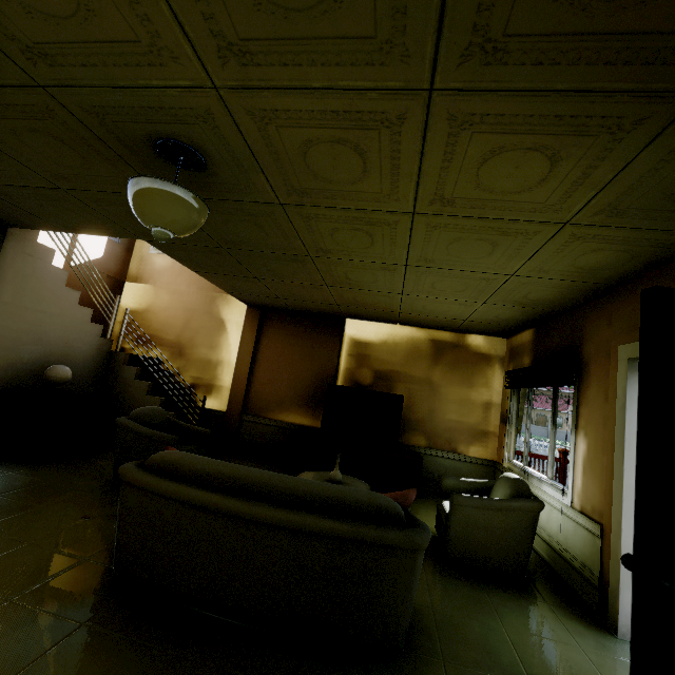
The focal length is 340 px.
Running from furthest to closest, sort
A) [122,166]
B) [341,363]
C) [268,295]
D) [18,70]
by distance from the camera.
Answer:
1. [341,363]
2. [268,295]
3. [122,166]
4. [18,70]

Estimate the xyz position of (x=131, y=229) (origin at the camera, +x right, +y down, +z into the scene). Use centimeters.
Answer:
(-221, -116, 361)

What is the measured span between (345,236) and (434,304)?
2.09 m

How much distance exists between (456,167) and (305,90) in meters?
0.90

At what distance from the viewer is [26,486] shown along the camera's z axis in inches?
136

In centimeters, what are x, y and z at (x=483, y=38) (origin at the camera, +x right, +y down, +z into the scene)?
(52, -107, 121)

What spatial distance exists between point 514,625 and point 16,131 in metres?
4.84

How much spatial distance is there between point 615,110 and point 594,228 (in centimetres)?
104

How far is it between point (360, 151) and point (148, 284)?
22.3 feet

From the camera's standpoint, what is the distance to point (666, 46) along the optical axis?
1144 mm

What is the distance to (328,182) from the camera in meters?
2.22

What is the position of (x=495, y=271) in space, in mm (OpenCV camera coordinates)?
(1495, -625, 3199)

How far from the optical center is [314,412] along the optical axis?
626 cm

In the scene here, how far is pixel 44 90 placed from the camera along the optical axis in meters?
1.80

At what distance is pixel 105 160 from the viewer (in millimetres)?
2377

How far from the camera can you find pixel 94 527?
2883 mm

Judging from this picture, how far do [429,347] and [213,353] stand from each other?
4202 mm

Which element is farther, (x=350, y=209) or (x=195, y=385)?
(x=195, y=385)

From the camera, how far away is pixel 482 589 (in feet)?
9.51

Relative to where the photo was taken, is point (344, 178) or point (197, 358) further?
point (197, 358)

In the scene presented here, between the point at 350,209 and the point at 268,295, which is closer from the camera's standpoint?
the point at 350,209

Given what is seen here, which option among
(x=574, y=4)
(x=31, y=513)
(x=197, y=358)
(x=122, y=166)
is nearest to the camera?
(x=574, y=4)

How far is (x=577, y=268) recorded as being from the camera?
2.87 metres
